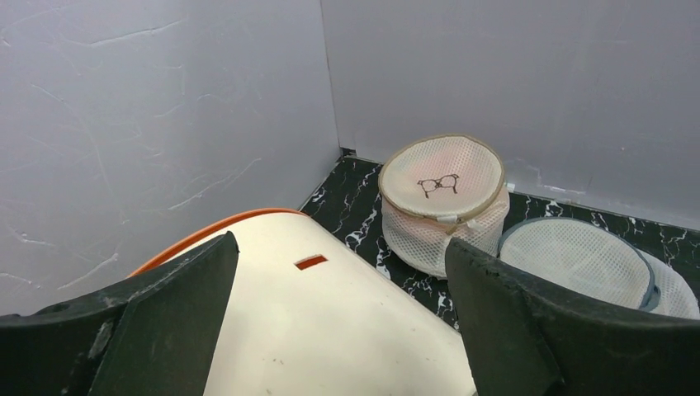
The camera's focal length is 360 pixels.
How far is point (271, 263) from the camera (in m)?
0.208
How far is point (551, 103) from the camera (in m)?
0.510
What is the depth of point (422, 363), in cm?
16.3
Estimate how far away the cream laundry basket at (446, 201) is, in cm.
46.5
